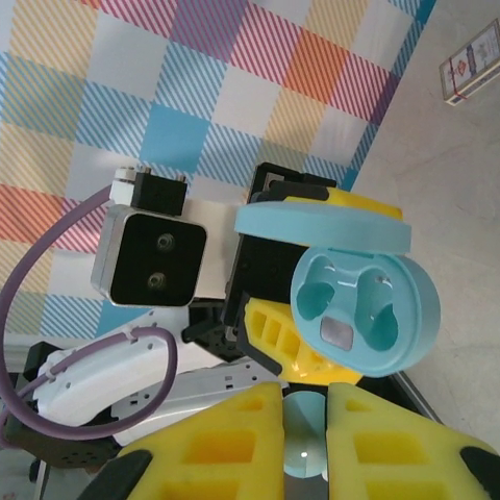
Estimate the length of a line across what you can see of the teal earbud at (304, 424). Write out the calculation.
Actual span: about 1.8 cm
Edge pixels: (304, 391), (305, 477)
Span in the image = sqrt((305 - 304)^2 + (477 - 391)^2) = 86 px
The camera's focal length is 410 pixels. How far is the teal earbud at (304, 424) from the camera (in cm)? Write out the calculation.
Depth = focal length * actual span / span in the image = 410 * 1.8 / 86 = 8.6 cm
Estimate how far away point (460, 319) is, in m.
0.465
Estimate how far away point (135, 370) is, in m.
0.356
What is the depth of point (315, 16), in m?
0.607
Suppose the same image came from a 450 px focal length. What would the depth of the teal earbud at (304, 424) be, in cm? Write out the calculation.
Depth = focal length * actual span / span in the image = 450 * 1.8 / 86 = 9.4 cm
